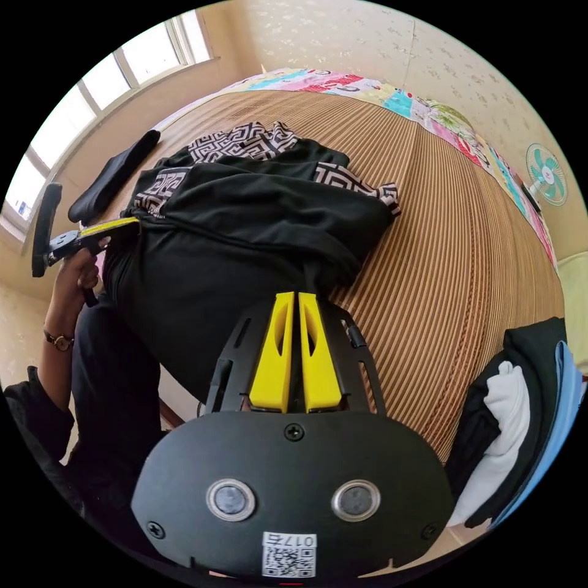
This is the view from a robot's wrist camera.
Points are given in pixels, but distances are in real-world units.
The vector from the spot at (184, 290) to the spot at (370, 236) has a length of 19.4 centimetres.
Checking the spot at (407, 302) against the spot at (242, 395), the farther from the camera turns out to be the spot at (407, 302).
From the viewpoint of this photo, the spot at (184, 290) is 15.7 centimetres away.
